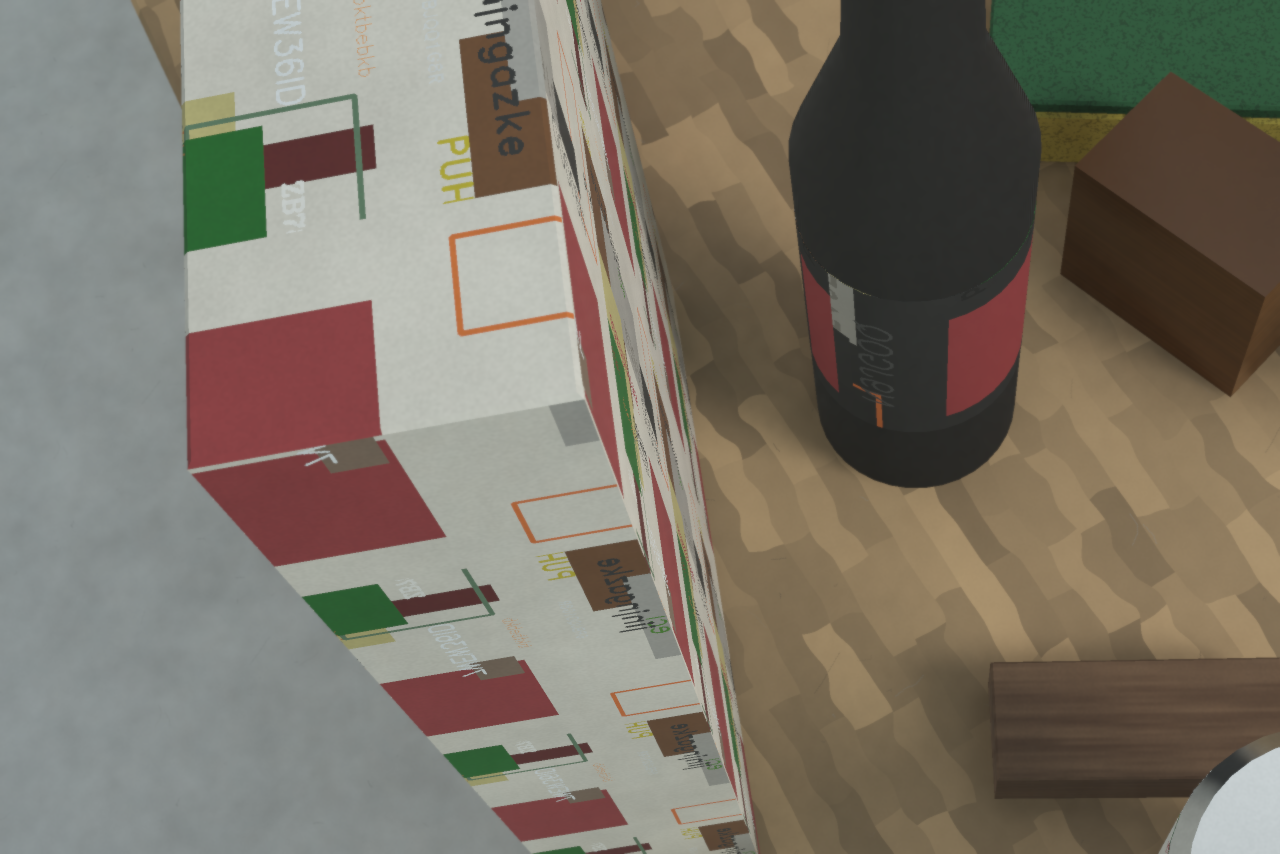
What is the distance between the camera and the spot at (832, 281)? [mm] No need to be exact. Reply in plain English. Roughly 450 mm.
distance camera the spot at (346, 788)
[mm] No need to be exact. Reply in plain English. Estimated at 1180 mm.
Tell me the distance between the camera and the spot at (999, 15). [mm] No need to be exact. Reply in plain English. Close to 571 mm.
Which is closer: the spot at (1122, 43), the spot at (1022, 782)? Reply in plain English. It's the spot at (1022, 782).
